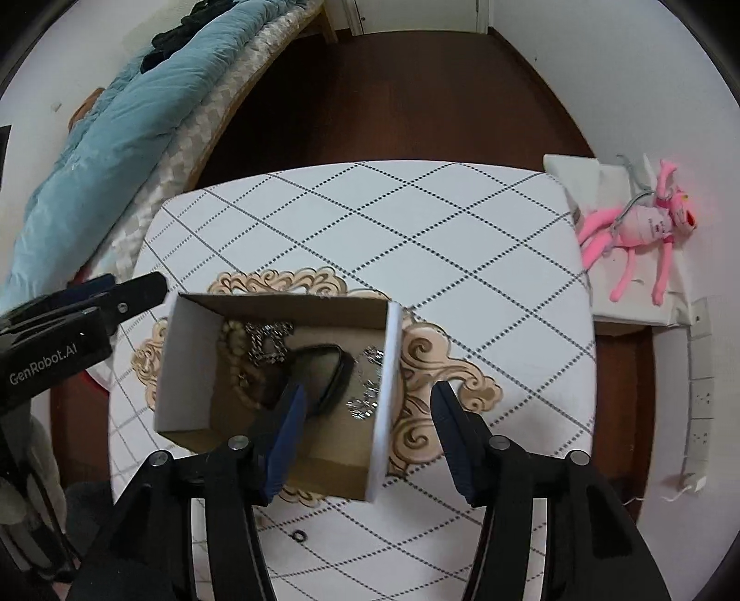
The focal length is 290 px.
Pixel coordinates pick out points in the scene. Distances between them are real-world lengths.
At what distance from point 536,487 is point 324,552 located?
0.722 ft

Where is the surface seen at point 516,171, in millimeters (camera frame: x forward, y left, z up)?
(250, -161, 154)

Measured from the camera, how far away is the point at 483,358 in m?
0.211

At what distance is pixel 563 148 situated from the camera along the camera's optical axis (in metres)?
0.748

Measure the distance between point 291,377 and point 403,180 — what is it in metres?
0.218

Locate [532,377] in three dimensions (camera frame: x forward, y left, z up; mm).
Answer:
(199, -133, -50)

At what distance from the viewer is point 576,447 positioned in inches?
6.81

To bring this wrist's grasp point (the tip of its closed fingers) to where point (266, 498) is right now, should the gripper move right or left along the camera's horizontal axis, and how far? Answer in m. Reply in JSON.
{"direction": "left", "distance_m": 0.030}

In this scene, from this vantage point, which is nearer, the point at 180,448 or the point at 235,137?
the point at 180,448

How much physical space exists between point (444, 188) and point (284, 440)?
26.2 cm

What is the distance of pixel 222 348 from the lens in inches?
9.59

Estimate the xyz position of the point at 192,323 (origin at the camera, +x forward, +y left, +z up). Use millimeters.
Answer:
(213, 151, -8)

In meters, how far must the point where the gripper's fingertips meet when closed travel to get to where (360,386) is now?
0.092

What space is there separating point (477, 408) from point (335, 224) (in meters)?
0.208

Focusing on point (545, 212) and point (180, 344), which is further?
point (545, 212)

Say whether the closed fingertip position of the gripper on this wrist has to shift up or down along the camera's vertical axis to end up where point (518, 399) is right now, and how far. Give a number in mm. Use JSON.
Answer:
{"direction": "down", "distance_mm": 31}

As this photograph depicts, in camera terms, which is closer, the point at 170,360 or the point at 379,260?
the point at 170,360

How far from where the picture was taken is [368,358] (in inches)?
8.78

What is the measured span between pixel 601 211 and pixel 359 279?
1.990 feet

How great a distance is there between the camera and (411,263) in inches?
9.53

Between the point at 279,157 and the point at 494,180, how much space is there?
92.6 centimetres

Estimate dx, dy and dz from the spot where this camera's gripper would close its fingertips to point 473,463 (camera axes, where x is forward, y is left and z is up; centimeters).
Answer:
(-5.8, -3.0, -0.7)

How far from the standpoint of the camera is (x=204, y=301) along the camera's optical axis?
20.6 centimetres

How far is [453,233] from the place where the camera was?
24.3 cm

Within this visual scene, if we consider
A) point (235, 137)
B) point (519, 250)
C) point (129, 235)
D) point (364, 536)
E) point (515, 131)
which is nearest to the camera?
point (364, 536)

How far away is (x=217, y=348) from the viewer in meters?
0.247

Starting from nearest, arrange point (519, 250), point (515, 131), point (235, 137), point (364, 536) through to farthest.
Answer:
point (364, 536), point (519, 250), point (515, 131), point (235, 137)
